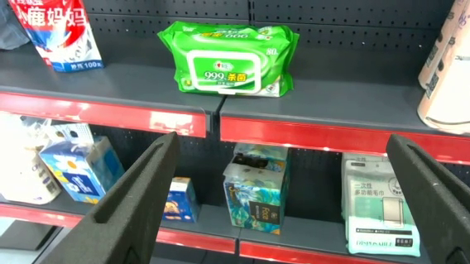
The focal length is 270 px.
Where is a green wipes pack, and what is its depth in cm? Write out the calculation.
Position in the image: (225, 60)
Edge pixels: (173, 56), (289, 61)
Apparent size = sqrt((289 - 173)**2 + (61 - 56)**2) = 116 px
Physical size ~ 18.3 cm
Distance from the camera = focal length * physical size / apparent size = 270 * 18.3 / 116 = 42.6 cm
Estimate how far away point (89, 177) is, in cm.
67.3
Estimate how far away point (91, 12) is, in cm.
64.7
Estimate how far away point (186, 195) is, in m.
0.645
